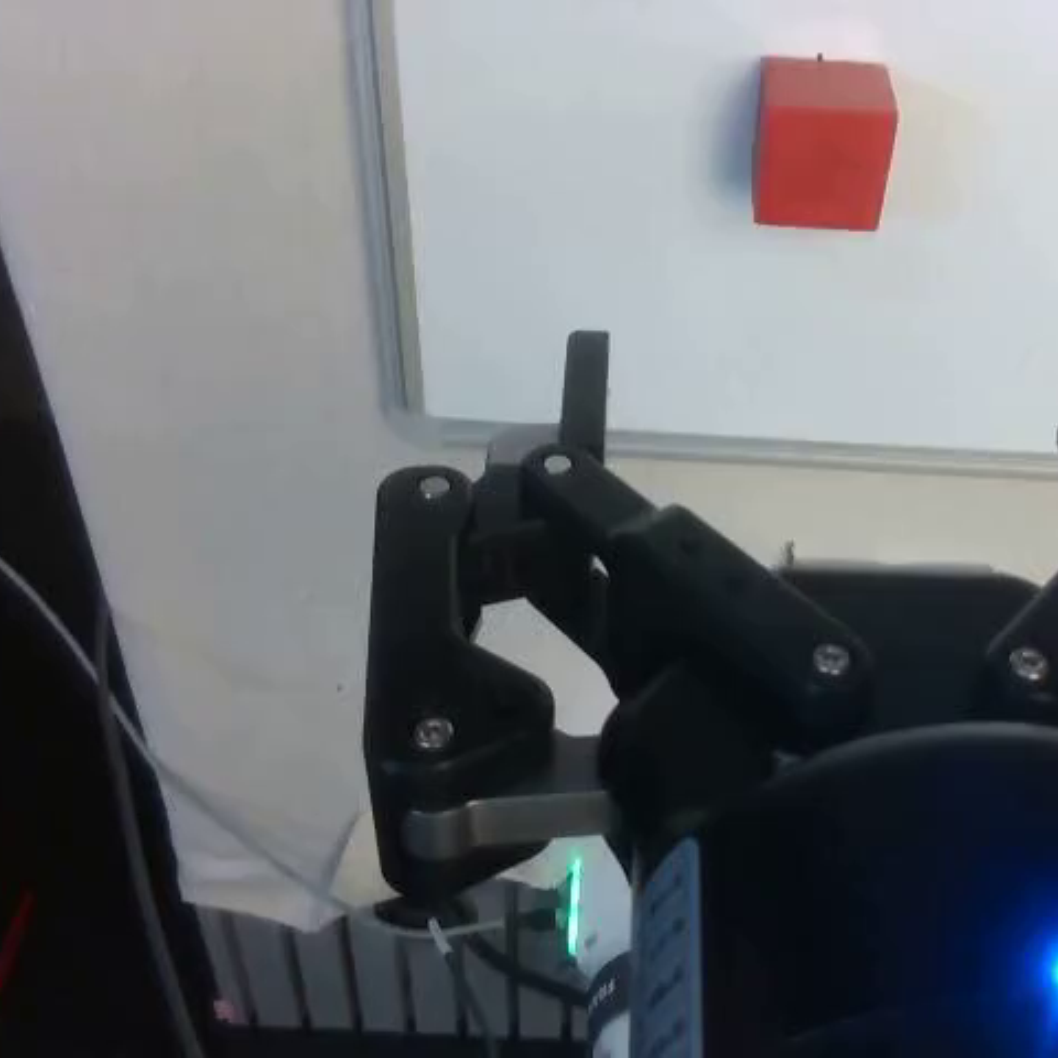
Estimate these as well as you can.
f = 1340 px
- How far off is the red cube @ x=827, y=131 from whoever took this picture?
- 0.502 metres
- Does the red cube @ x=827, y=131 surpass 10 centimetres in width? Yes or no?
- no
